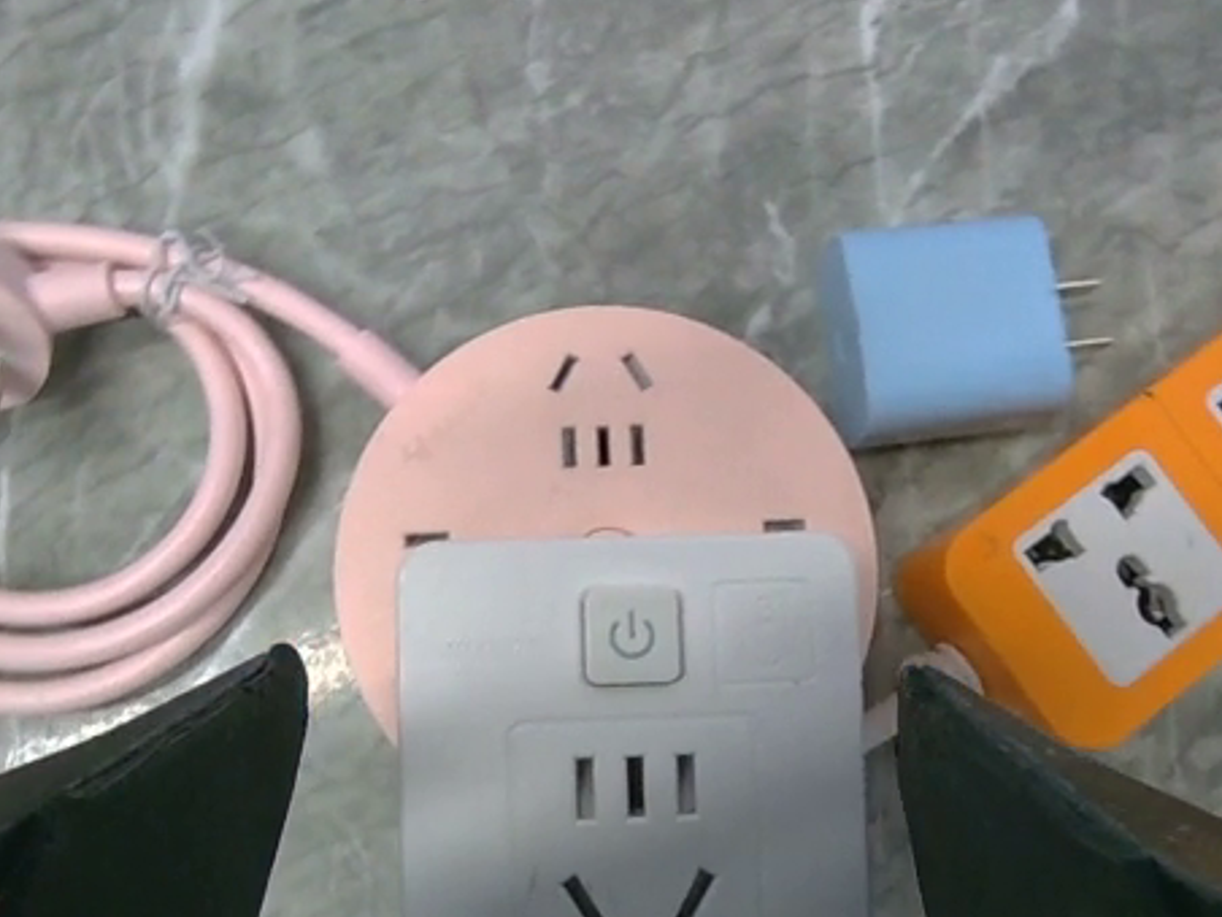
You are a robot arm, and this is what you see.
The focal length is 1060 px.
**In a depth visualization where nearer surfaces are drawn brighter, which would appear brighter, the blue two-pin plug or the grey-white square socket seen at (639, 799)?**
the grey-white square socket

**After mirroring the image left-to-right, would the round pink socket seen at (593, 431) sit to the right or left of the blue two-pin plug?**
right

**When the wrist drifts right in the image from above the round pink socket seen at (593, 431), is it going toward or away from the blue two-pin plug?**
toward

**Suppose a depth sensor's output is colored so far things are bright and near things are dark. Which of the round pink socket seen at (593, 431) or the grey-white square socket seen at (639, 799) shows up darker?**
the grey-white square socket

